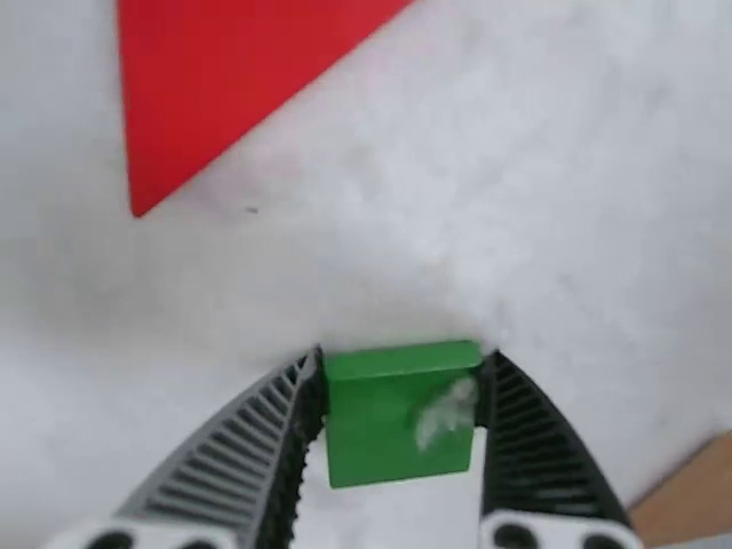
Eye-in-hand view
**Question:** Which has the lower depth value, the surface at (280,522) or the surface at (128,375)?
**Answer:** surface at (280,522)

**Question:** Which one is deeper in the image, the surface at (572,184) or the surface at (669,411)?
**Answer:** surface at (669,411)

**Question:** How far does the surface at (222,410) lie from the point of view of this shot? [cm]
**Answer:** 9.7

